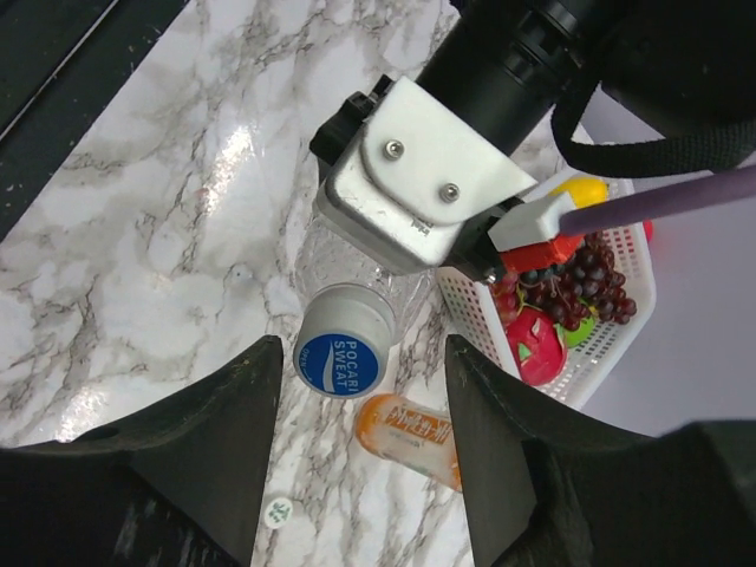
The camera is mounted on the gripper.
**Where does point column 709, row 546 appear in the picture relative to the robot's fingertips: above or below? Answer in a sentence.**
Point column 709, row 546 appears below the robot's fingertips in the picture.

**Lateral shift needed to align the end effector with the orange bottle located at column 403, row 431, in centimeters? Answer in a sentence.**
The horizontal offset in the image from the tool tip to the orange bottle located at column 403, row 431 is 2.7 centimeters right.

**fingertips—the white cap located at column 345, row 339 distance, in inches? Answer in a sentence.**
The gap from the gripper tips to the white cap located at column 345, row 339 is around 0.5 inches.

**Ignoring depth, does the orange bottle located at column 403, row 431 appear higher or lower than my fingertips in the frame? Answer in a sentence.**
In the frame, the orange bottle located at column 403, row 431 appears lower than the fingertips.

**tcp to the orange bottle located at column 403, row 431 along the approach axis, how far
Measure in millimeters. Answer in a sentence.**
Moving straight along its axis, the tool tip reaches the level of the orange bottle located at column 403, row 431 after 91 millimeters.

